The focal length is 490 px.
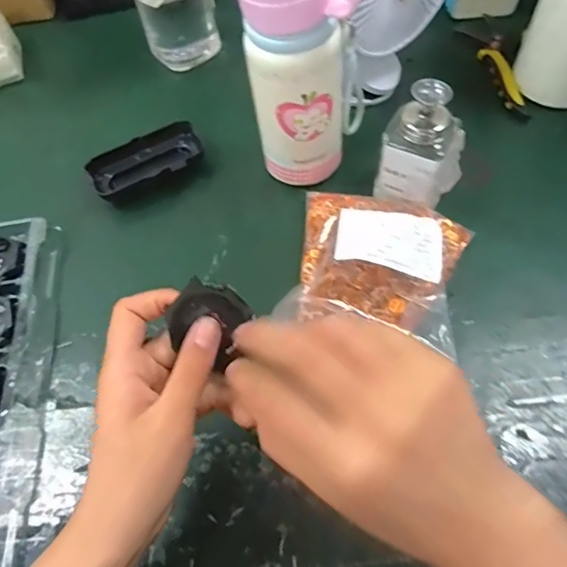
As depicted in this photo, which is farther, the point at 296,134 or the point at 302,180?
the point at 302,180

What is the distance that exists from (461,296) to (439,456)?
0.219 m

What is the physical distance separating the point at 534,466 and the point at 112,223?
0.389 meters

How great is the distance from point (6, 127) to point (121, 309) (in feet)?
1.361

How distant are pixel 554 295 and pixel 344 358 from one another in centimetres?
27.4

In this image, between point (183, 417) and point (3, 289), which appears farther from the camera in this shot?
point (3, 289)

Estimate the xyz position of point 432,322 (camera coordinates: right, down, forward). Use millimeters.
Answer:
(109, 25, 369)

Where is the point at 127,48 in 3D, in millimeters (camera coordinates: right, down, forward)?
(-189, -286, 556)

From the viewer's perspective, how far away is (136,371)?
27.3cm

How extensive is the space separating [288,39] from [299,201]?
0.157m

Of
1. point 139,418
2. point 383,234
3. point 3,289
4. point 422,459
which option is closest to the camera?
point 422,459

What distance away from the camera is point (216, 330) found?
28.2 centimetres

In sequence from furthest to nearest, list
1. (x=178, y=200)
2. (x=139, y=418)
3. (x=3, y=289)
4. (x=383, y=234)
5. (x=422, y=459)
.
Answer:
(x=178, y=200)
(x=3, y=289)
(x=383, y=234)
(x=139, y=418)
(x=422, y=459)

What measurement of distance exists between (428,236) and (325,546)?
22.0cm

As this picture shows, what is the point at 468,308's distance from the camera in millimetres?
395

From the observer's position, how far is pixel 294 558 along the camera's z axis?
1.086ft

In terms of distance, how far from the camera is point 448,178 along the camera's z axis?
42.5 centimetres

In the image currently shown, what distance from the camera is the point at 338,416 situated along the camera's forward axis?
7.74 inches

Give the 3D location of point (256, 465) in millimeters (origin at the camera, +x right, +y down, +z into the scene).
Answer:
(-18, 119, 356)

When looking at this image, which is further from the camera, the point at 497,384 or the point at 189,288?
the point at 497,384

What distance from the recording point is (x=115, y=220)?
46.5 cm

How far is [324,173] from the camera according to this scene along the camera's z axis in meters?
0.449

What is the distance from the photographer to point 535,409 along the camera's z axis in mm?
359
